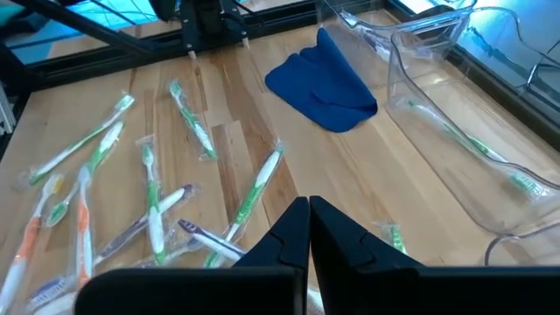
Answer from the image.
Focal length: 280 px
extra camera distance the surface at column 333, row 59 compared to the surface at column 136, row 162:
3.3 in.
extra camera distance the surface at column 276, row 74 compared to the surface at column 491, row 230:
7.7 in.
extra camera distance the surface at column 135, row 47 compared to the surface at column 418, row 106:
4.3 in.
